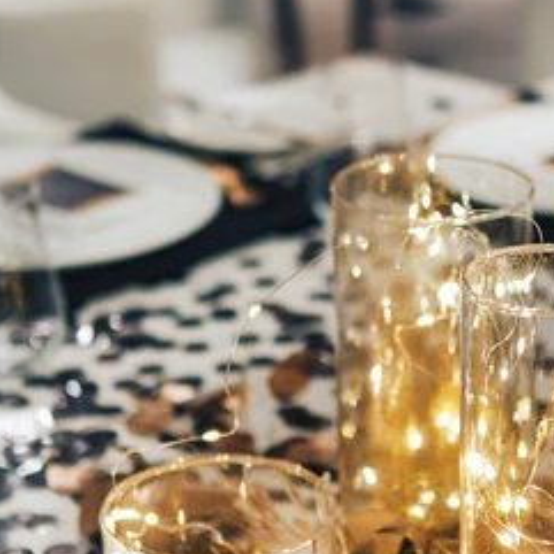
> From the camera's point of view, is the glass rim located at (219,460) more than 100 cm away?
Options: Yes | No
Yes
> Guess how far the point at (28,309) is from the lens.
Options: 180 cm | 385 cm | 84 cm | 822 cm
180 cm
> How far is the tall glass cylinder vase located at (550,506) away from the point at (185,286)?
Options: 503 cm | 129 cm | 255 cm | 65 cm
65 cm
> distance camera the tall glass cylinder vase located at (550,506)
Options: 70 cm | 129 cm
129 cm
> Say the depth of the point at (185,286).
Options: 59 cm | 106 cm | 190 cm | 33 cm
190 cm
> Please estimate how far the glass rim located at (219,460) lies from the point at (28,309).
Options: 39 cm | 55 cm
39 cm
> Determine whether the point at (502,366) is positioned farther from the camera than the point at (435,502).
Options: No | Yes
No
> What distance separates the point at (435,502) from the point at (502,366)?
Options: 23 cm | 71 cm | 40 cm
23 cm
